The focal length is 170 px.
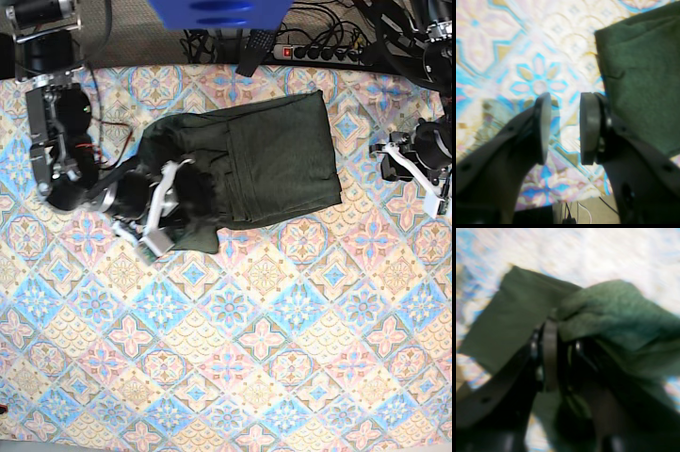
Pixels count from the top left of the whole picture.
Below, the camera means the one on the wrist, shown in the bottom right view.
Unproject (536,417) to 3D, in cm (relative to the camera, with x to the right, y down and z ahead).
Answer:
(-4.4, 10.8, 23.6)

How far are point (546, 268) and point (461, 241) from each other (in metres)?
0.230

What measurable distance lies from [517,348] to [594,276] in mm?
161

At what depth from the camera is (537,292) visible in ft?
0.907

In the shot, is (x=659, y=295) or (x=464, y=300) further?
(x=464, y=300)

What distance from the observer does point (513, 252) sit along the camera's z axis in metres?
0.307

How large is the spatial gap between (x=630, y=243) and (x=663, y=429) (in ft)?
0.847

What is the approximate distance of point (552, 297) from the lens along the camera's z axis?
26.6cm

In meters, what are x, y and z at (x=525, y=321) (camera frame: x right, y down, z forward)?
(-0.068, -0.031, 0.274)

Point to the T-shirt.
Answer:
[625, 321]

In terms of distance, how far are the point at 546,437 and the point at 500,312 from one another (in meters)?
0.211

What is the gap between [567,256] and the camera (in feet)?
0.883

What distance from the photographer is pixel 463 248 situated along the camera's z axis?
0.351m

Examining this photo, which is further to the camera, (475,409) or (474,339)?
(474,339)

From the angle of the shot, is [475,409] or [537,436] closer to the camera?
[475,409]

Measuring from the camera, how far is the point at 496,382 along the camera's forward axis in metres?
0.065

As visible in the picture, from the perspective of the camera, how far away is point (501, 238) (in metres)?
0.321

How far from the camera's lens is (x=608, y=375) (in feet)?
0.232
